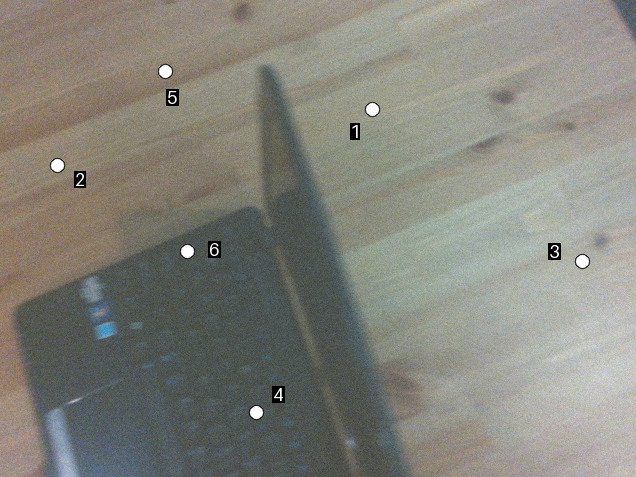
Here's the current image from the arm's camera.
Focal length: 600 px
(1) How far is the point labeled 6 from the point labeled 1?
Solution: 7.7 in
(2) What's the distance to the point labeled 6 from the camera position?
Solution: 18.4 in
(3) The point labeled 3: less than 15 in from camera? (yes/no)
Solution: No
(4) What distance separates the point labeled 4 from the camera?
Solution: 17.3 in
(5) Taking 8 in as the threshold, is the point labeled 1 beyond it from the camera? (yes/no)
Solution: Yes
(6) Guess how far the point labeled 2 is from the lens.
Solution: 19.7 in
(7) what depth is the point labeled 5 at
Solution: 20.5 in
